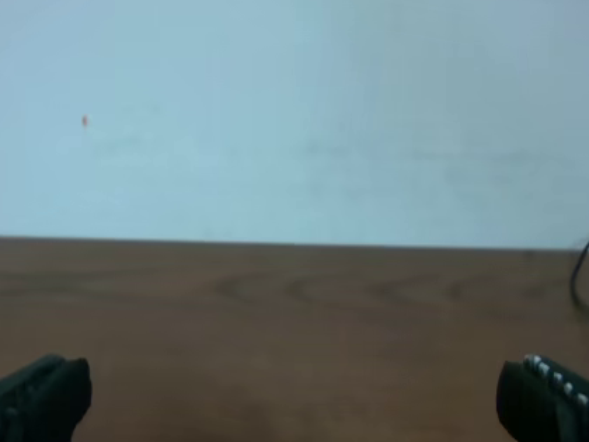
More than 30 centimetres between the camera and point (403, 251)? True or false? true
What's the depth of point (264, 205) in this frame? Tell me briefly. About 62.2 centimetres.
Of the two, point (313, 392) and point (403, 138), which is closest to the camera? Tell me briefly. That would be point (313, 392).
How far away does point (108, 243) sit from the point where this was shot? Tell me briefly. Somewhere near 62.1 centimetres.
